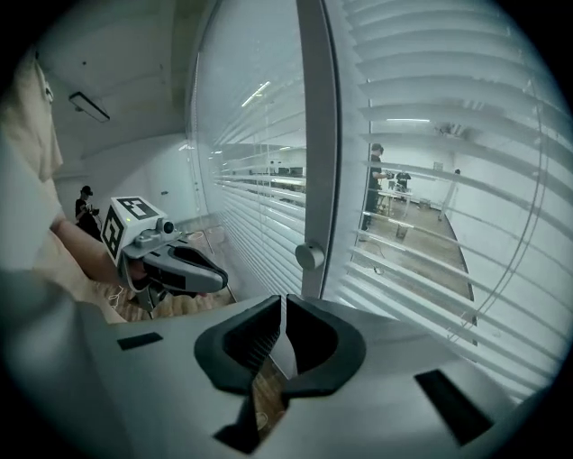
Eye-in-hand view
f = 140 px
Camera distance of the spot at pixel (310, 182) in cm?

12.7

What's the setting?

An indoor room with white walls and window blinds

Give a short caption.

A gripper faces a window with white blinds while a second hand-held gripper is held to the left.

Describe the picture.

A fisheye view shows a gripper's dark jaws in front of a glass panel with white slatted blinds, with another gripper bearing black-and-white markers held at the left and people standing in the background.

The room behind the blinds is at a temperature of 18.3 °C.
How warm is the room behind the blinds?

The room behind the blinds is at 18.3 °C.

